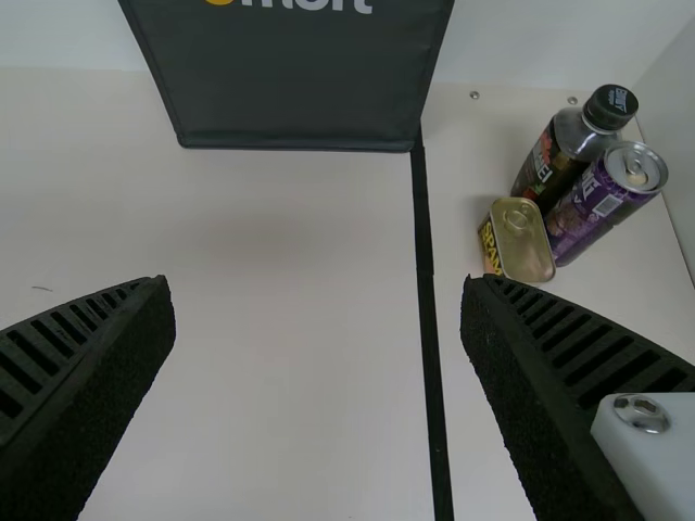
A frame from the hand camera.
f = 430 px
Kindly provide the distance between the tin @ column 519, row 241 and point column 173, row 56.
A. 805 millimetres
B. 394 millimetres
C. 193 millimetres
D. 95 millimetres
B
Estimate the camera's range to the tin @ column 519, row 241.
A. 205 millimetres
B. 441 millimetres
B
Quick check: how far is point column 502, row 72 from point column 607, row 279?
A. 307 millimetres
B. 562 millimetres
A
